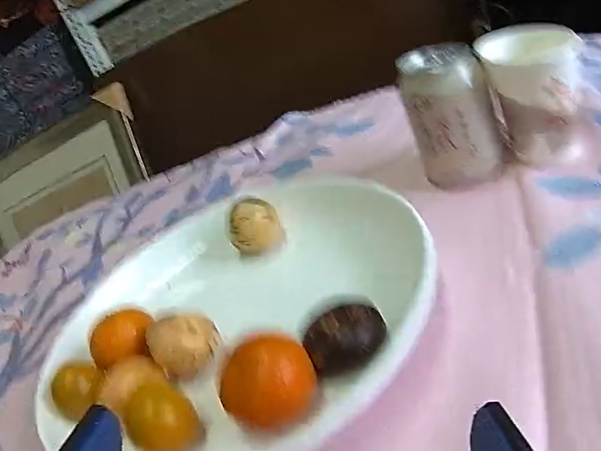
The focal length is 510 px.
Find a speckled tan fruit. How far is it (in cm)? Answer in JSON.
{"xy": [256, 225], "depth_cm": 35.2}
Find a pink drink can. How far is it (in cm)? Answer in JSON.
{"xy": [451, 117], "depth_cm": 31.2}
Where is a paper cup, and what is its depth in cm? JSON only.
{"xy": [529, 88], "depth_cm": 28.1}
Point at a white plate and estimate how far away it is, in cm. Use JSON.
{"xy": [377, 223], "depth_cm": 30.8}
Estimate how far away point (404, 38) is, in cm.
98.5
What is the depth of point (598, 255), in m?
0.231
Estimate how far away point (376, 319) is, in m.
0.234
